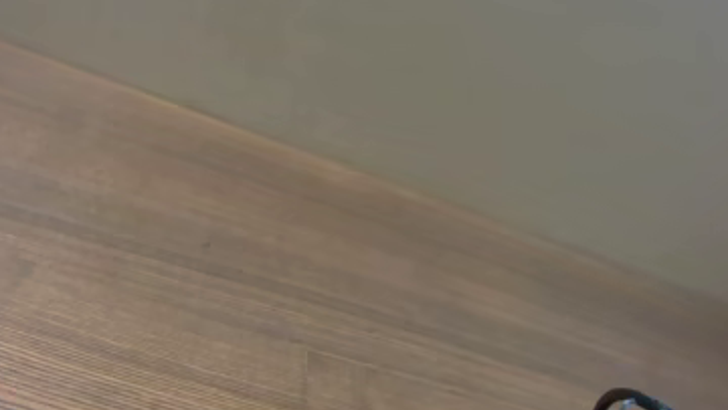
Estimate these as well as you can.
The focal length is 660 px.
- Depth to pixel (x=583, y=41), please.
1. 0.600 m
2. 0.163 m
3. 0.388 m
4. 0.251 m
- 1
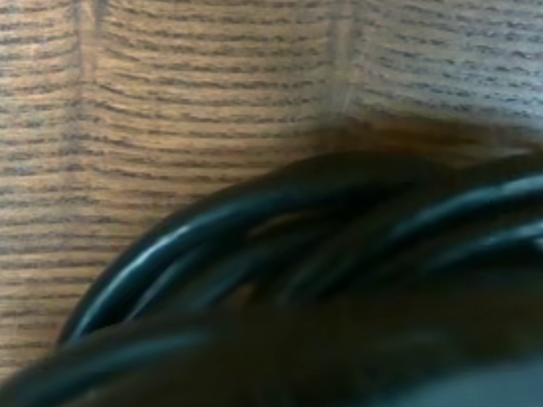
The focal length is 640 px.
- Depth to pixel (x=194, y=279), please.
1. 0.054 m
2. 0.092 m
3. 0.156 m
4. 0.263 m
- 2
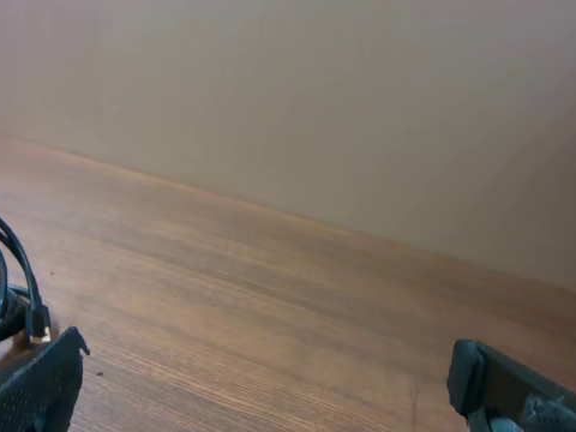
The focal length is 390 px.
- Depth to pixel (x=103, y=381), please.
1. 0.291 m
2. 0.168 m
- 1
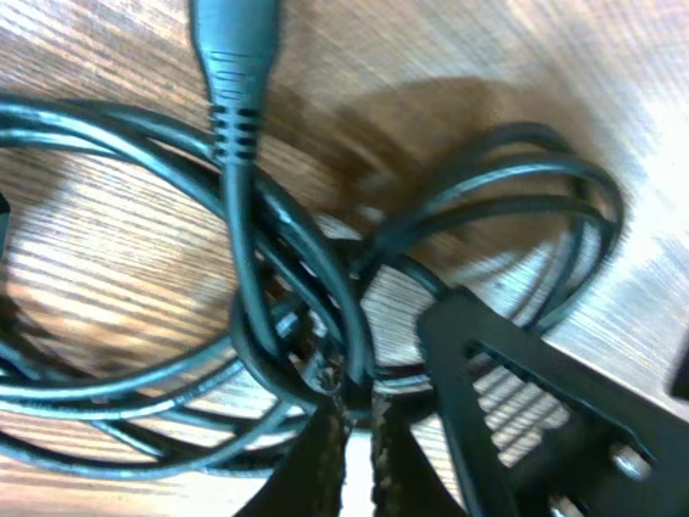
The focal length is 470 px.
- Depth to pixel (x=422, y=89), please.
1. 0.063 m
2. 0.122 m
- 2
